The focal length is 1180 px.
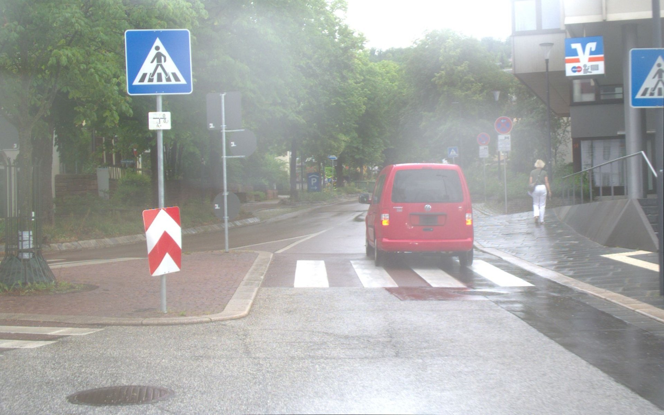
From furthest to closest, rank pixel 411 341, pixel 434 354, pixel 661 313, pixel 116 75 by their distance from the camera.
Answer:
pixel 116 75
pixel 661 313
pixel 411 341
pixel 434 354

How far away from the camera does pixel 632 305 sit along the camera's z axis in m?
14.4

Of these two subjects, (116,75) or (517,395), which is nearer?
(517,395)

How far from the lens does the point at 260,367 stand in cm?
1007

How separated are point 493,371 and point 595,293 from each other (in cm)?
675

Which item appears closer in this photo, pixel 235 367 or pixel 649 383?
pixel 649 383

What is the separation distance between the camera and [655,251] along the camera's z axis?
21162mm

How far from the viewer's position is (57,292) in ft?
53.0

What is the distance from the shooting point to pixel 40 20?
49.9ft

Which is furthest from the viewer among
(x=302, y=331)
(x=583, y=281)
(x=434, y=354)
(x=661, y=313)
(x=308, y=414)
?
(x=583, y=281)

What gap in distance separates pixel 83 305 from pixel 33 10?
4.34 metres

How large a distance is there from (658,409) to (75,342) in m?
5.80

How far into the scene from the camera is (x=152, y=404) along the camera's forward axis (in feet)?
27.2

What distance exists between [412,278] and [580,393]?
35.7ft

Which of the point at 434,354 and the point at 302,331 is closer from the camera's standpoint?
the point at 434,354

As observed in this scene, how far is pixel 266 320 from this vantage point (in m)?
13.5

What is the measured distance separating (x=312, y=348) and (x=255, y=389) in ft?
7.48

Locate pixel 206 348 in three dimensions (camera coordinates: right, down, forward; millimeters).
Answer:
(-1161, 1352, 11147)

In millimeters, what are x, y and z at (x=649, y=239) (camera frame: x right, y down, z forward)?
(5869, 660, 21719)

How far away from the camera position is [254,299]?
598 inches

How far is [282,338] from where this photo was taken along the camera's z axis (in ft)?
38.6

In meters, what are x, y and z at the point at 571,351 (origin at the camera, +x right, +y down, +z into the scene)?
(2.20, 1.35, 10.80)

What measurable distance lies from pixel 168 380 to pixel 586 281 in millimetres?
9888
